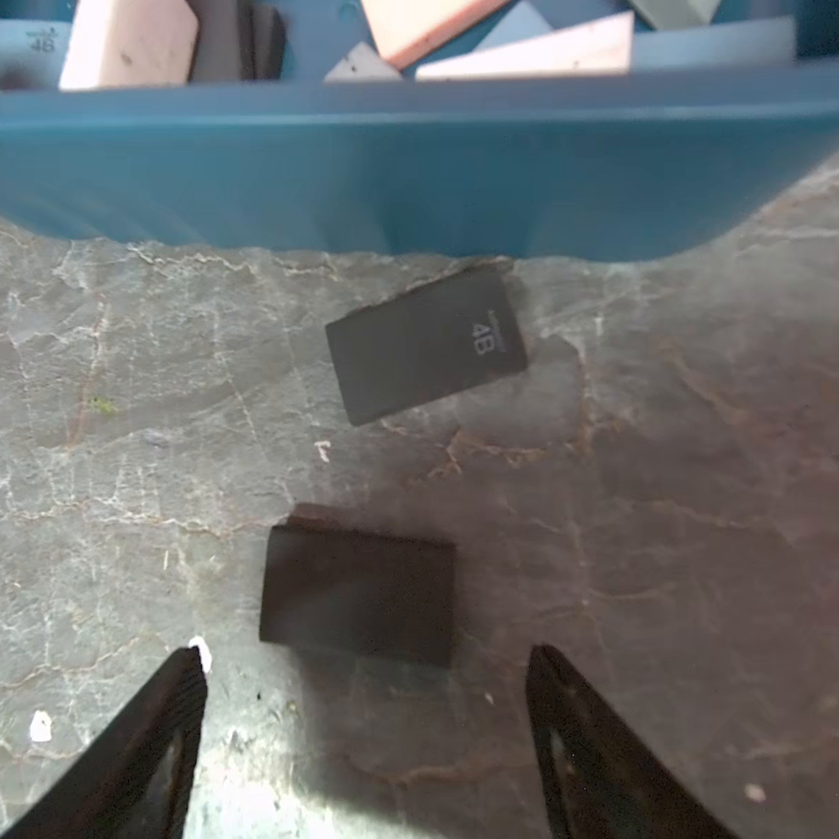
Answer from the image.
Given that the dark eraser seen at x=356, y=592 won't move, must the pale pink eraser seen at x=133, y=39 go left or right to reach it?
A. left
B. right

B

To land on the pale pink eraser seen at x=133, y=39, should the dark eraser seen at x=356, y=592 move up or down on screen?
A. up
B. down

A

